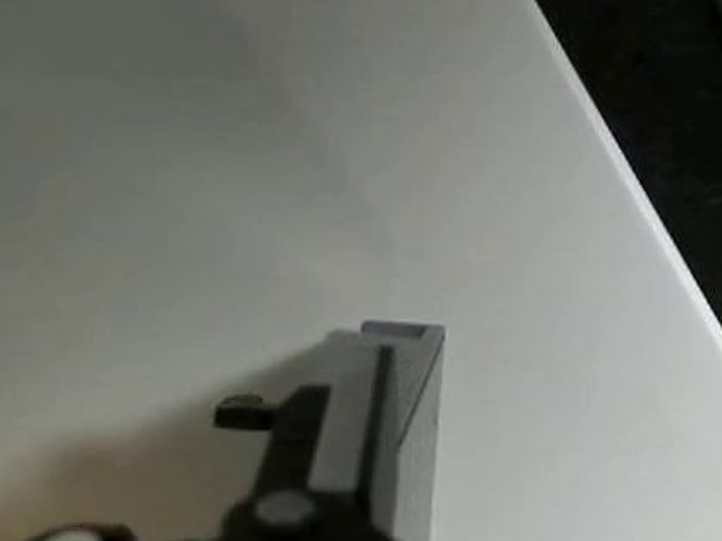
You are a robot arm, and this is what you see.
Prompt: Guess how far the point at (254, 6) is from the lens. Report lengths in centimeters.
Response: 36.5

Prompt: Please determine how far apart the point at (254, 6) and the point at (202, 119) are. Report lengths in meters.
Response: 0.039

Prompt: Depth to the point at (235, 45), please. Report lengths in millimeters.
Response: 368

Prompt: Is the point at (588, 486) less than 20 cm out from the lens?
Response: no

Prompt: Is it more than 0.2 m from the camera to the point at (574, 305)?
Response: yes

